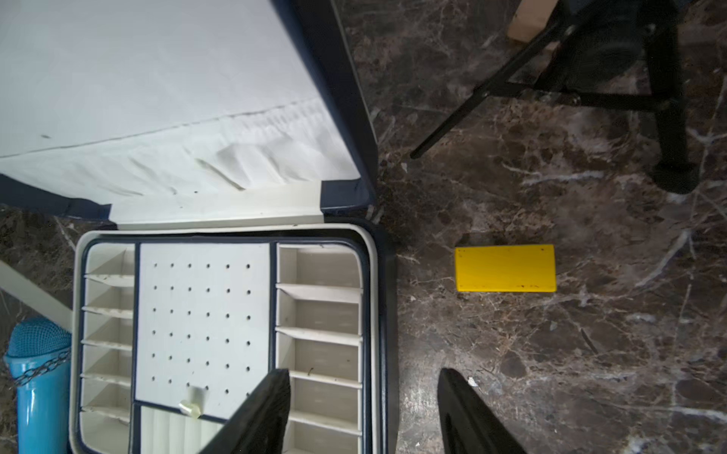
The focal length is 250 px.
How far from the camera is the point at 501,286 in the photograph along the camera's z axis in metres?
0.170

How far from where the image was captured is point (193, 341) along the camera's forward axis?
0.533ft

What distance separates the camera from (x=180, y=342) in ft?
0.542

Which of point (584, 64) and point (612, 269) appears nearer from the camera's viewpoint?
point (584, 64)

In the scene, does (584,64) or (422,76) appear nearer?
(584,64)

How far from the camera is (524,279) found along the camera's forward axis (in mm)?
166

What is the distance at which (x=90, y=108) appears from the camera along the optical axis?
99 millimetres

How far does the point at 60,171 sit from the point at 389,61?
0.231 meters

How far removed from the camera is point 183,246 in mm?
168

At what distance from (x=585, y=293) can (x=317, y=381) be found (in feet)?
0.593

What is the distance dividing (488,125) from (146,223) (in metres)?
0.253

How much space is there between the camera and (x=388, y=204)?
20.4 cm

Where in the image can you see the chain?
[41,369]

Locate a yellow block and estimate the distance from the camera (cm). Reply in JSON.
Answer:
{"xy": [506, 269], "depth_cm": 16.9}

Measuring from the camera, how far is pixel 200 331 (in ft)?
0.530

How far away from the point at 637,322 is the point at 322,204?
0.211 metres

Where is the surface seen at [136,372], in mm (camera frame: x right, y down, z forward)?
(-154, 89, 174)

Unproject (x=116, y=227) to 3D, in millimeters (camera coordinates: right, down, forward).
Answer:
(-180, -4, 188)

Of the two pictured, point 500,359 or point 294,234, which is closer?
point 294,234
